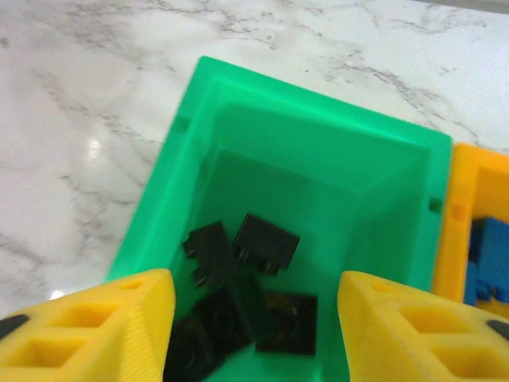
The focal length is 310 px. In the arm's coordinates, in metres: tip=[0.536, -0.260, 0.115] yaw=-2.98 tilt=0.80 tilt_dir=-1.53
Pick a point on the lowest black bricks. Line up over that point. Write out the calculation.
Lowest black bricks: pixel (262, 243)
Spot straight below the gripper: (240, 282)
Offset right in the image ≈ 0.010 m
Offset up in the image ≈ 0.020 m
Image right, in the arm's axes = (cos(yaw), sin(yaw)) = (cos(-2.98), sin(-2.98)) = (-0.987, -0.161)
Image up, in the arm's axes = (-sin(yaw), cos(yaw)) = (0.161, -0.987)
Move = offset right × image right + offset up × image up = 0.010 × (-0.987, -0.161) + 0.020 × (0.161, -0.987) = (-0.007, -0.021) m
Goal = tip + move = (0.536, -0.260) + (-0.007, -0.021) = (0.529, -0.281) m
Length of the move = √((-0.007)² + (-0.021)²) = 0.022 m
Lined up before the move (within 0.02 m)? 0.022 ≥ 0.02, so no
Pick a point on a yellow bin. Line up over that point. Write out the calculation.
Yellow bin: pixel (465, 216)
Spot straight below the gripper: (240, 282)
Offset right in the image ≈ 0.089 m
Offset up in the image ≈ 0.028 m
Image right, in the arm's axes = (cos(yaw), sin(yaw)) = (cos(-2.98), sin(-2.98)) = (-0.987, -0.161)
Image up, in the arm's axes = (-sin(yaw), cos(yaw)) = (0.161, -0.987)
Move = offset right × image right + offset up × image up = 0.089 × (-0.987, -0.161) + 0.028 × (0.161, -0.987) = (-0.083, -0.042) m
Goal = tip + move = (0.536, -0.260) + (-0.083, -0.042) = (0.453, -0.302) m
Length of the move = √((-0.083)² + (-0.042)²) = 0.093 m
Lined up before the move (within 0.02 m)? 0.093 ≥ 0.02, so no
